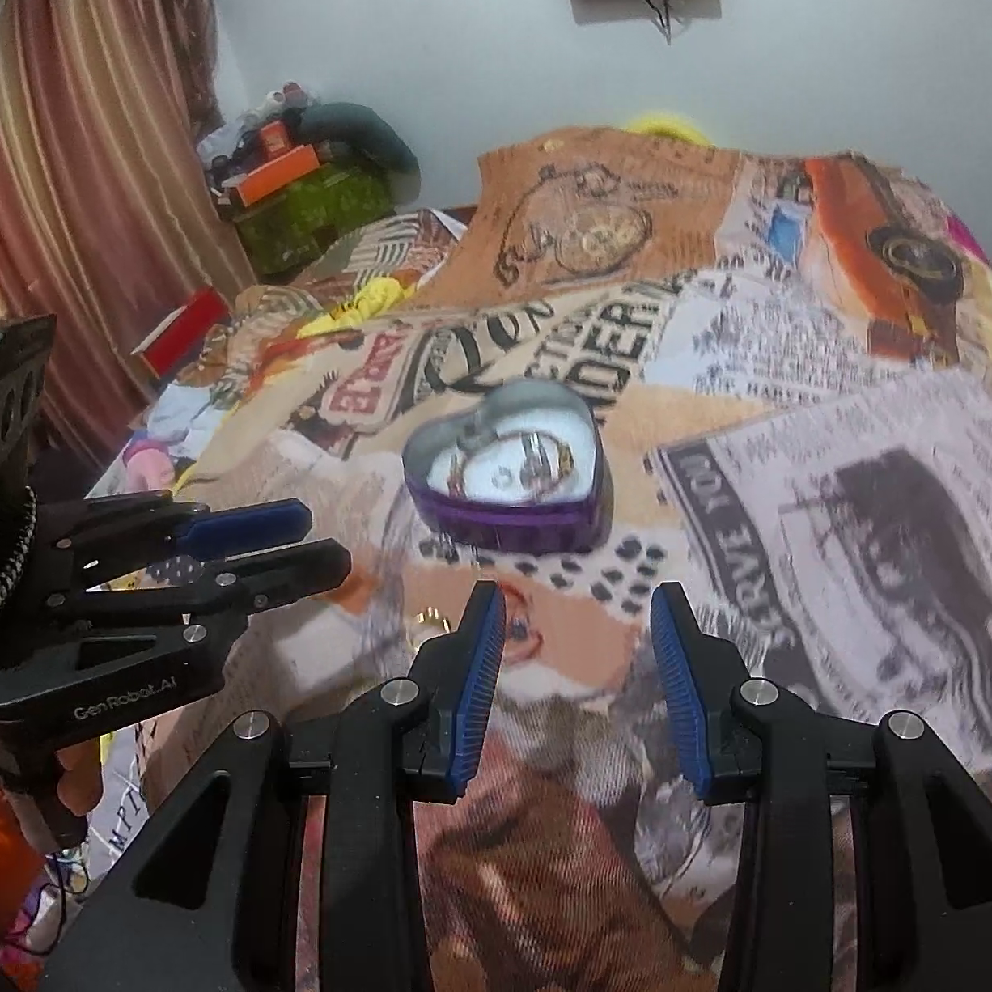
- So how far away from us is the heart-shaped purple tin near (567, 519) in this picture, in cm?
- Its depth is about 21.7 centimetres.
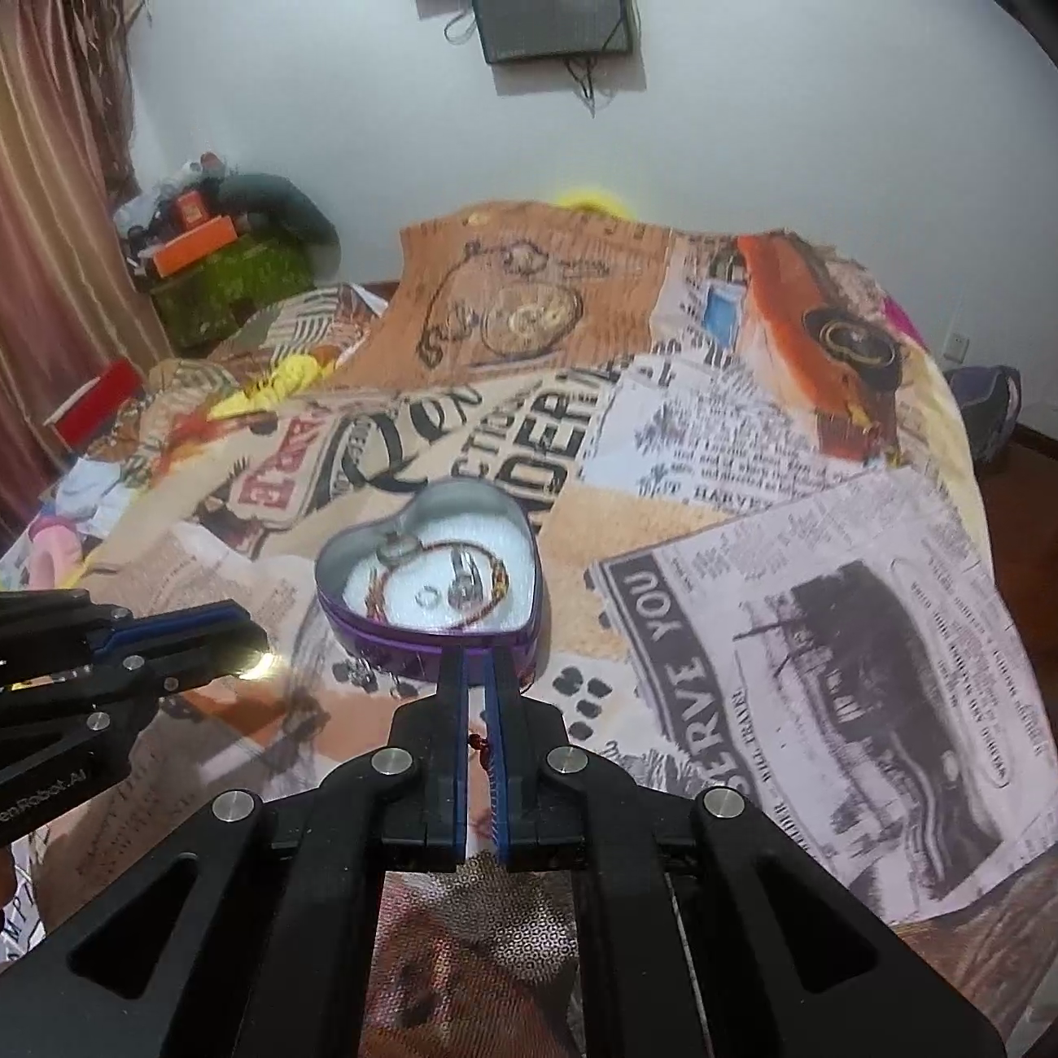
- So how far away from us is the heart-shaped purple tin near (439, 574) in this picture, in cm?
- Its depth is about 22.1 centimetres.
